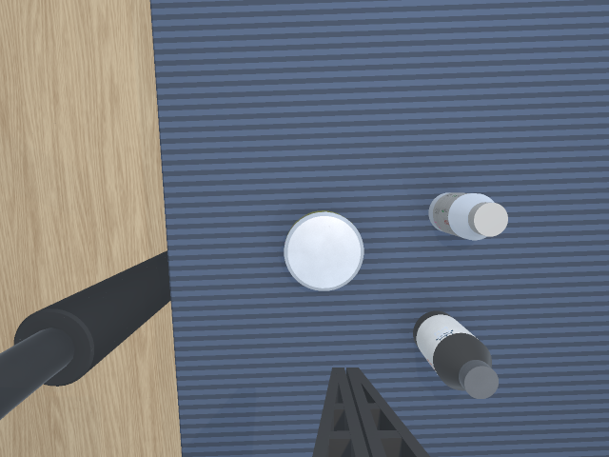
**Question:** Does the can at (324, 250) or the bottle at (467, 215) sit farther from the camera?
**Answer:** The can

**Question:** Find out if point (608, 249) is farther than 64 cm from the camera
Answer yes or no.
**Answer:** No

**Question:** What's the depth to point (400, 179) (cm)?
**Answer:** 45.8 cm

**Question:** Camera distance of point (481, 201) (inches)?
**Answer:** 14.7 in

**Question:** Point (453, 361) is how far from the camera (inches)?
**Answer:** 14.8 in

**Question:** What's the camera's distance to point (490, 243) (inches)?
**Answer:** 18.3 in

